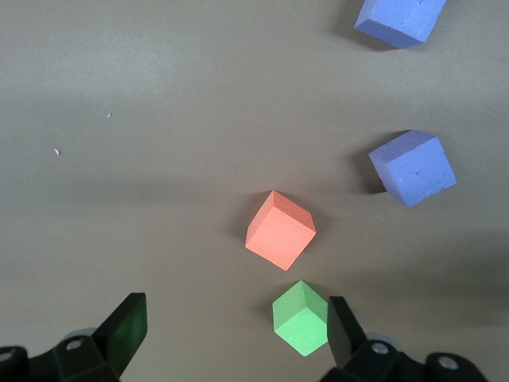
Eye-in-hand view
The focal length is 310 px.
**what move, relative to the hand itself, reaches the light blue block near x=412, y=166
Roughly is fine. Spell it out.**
seven inches right, three inches up, seven inches forward

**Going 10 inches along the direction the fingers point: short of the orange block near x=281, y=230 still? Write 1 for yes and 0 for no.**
0

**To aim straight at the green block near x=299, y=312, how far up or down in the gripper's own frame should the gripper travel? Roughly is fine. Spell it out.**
four inches down

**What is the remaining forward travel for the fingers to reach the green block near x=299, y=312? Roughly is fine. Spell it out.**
nine inches

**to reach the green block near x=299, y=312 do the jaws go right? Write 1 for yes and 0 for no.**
1

